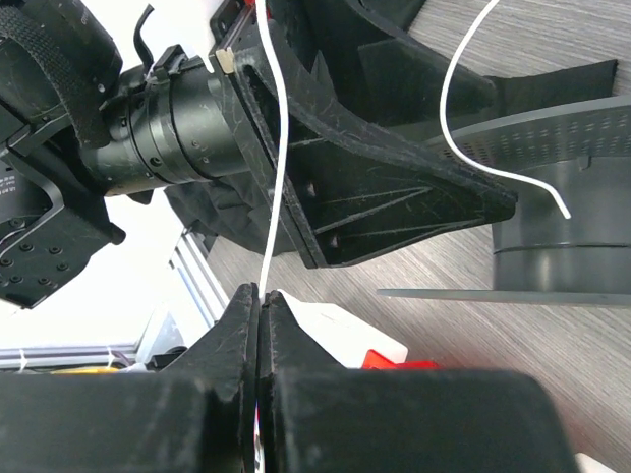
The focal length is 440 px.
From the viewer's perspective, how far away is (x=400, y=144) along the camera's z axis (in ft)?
0.527

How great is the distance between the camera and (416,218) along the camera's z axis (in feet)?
0.602

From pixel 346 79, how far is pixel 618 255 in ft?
0.478

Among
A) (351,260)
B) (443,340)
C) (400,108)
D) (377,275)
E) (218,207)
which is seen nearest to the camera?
(351,260)

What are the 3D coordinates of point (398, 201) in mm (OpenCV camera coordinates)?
(32, -14, 177)

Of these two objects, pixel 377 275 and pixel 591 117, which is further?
pixel 377 275

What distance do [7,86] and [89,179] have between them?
0.057 meters

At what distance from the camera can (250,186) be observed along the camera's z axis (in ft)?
1.760

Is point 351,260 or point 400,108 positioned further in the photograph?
point 400,108

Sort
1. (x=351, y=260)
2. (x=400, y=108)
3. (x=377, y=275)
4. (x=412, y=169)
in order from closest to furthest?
(x=412, y=169), (x=351, y=260), (x=400, y=108), (x=377, y=275)

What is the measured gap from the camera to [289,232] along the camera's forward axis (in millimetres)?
175

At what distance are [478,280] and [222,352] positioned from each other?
322 millimetres

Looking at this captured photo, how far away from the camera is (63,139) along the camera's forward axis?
0.199 meters

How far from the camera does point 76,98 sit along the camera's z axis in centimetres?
17.0

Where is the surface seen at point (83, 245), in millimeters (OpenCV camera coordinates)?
(-118, 5, 214)

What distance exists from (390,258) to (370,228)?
9.91 inches

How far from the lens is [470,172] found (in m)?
0.171

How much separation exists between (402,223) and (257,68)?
3.50 inches

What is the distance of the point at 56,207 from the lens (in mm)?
193

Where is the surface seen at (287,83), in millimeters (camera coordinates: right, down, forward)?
(-9, -47, 136)

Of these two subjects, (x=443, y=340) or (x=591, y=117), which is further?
(x=443, y=340)

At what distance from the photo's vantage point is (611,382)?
301mm

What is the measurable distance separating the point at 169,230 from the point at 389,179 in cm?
61.7
